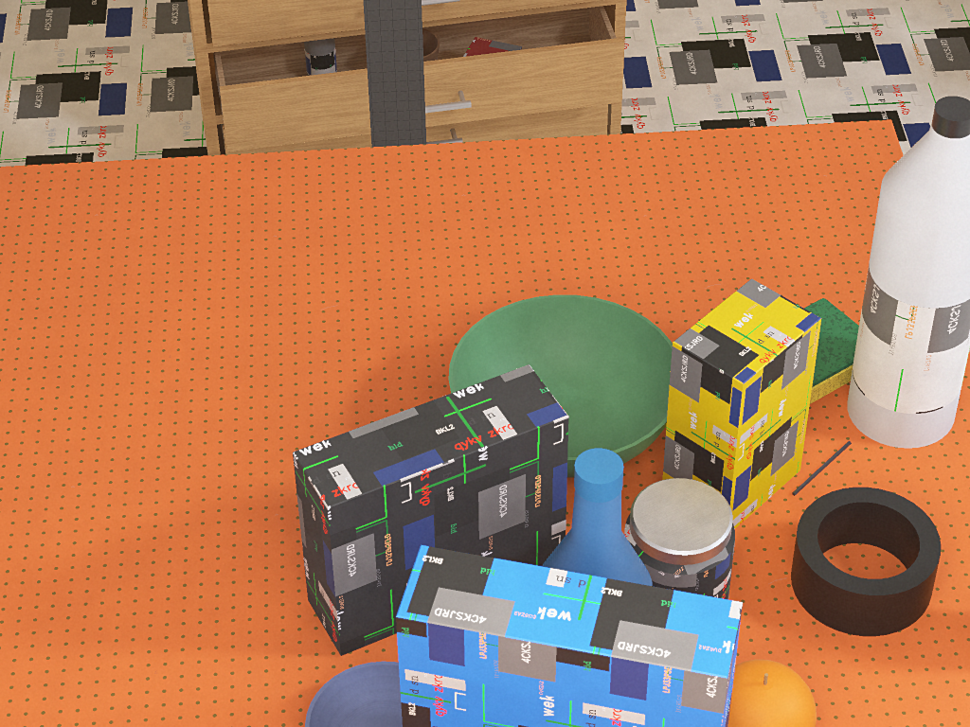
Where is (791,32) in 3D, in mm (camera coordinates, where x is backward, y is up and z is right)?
(-3677, 567, 525)

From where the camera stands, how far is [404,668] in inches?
50.66

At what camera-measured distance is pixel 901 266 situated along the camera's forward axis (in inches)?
63.44

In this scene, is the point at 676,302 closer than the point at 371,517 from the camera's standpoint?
No

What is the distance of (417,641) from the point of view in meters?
1.26

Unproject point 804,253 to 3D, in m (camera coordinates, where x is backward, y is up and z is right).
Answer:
(-1.906, 0.098, 0.284)

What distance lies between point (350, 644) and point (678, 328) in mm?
438

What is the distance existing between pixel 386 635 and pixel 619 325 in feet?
1.13

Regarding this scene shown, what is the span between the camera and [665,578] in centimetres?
154.5

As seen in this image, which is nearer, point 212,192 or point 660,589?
point 660,589

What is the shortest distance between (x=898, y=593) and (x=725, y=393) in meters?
0.19

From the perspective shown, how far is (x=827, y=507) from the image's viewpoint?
64.04 inches

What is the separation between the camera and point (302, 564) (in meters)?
1.65

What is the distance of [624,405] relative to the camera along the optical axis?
69.31 inches

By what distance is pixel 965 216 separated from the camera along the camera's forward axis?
157.1 cm

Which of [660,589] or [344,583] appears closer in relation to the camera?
[660,589]

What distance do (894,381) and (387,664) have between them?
1.520 feet

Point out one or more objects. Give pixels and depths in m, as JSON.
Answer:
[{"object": "bottle", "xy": [918, 291], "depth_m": 1.618}]
